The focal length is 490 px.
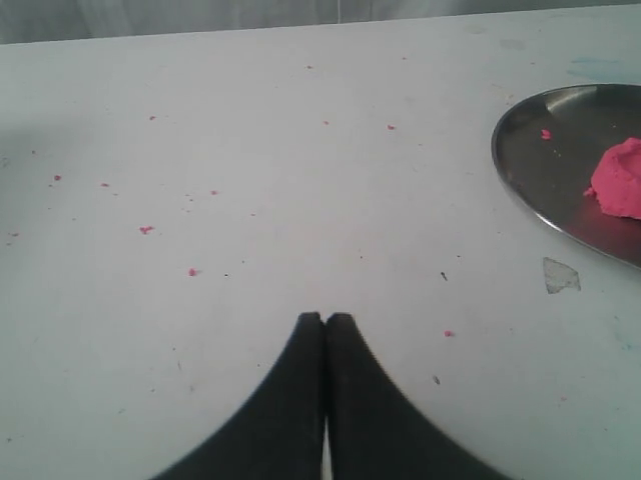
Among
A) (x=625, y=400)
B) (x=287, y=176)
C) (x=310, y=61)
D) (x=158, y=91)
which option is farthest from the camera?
(x=310, y=61)

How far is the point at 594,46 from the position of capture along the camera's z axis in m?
0.59

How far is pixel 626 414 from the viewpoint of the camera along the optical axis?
25.1 centimetres

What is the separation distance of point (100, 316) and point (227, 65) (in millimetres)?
368

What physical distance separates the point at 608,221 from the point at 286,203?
0.769 ft

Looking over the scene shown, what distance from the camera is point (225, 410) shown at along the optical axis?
25.8 centimetres

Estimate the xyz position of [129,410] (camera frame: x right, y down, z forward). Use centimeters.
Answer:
(-9.9, 10.0, 25.9)

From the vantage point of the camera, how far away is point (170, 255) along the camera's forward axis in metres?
0.34

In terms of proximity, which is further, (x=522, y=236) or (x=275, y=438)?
(x=522, y=236)

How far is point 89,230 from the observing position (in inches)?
14.48

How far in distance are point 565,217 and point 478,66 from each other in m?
0.27

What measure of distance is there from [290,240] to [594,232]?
21.2cm

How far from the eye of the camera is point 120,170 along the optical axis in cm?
42.7

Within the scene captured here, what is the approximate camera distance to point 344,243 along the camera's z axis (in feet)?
1.15

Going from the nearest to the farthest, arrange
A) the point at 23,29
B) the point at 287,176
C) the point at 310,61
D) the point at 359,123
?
the point at 287,176 → the point at 359,123 → the point at 310,61 → the point at 23,29

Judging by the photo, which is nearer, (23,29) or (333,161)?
(333,161)

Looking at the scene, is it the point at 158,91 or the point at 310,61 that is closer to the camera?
the point at 158,91

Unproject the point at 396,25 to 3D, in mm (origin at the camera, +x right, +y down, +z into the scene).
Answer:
(103, -257, 662)

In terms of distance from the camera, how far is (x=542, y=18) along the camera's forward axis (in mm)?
661

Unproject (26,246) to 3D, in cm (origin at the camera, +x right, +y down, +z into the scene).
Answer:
(-21.0, 2.1, 35.7)

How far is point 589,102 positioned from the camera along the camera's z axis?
47.5 cm

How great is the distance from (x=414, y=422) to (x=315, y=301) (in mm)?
240

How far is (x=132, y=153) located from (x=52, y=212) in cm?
9.0
